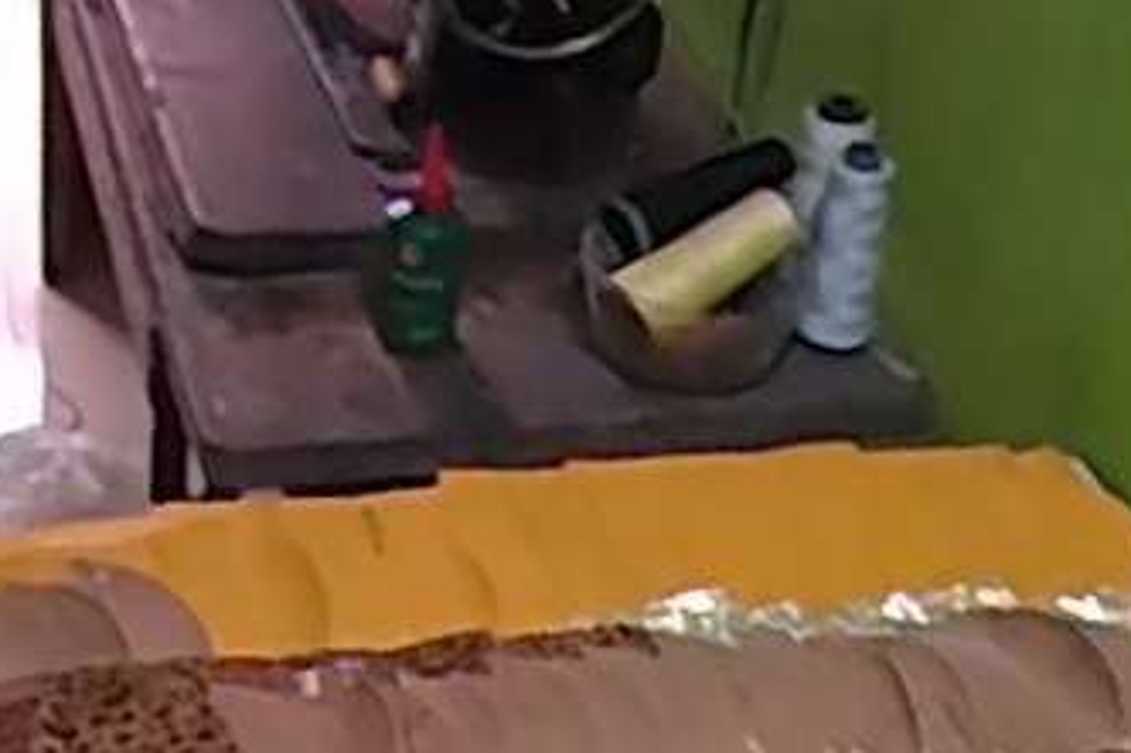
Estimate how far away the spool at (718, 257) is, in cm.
111.7
